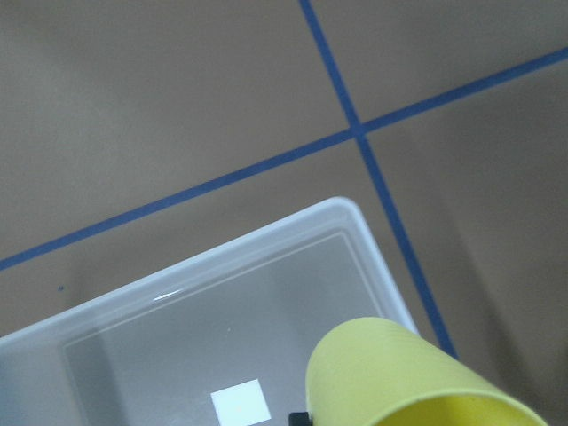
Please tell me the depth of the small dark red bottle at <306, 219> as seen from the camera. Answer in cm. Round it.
Can't see any small dark red bottle.
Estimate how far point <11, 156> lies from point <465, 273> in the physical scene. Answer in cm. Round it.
45 cm.
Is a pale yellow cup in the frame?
Yes.
